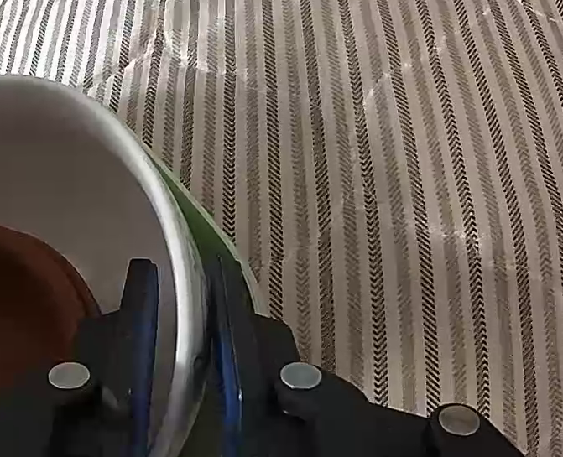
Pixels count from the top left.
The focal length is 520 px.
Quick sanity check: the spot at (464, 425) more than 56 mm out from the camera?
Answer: Yes.
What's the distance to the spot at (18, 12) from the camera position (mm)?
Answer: Approximately 223 mm.
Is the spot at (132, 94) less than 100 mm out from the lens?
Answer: No.
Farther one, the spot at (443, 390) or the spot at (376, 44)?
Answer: The spot at (376, 44).
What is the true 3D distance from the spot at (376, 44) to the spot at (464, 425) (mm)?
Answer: Approximately 150 mm.
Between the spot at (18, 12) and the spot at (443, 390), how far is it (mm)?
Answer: Approximately 255 mm.
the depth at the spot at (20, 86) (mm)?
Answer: Approximately 110 mm.
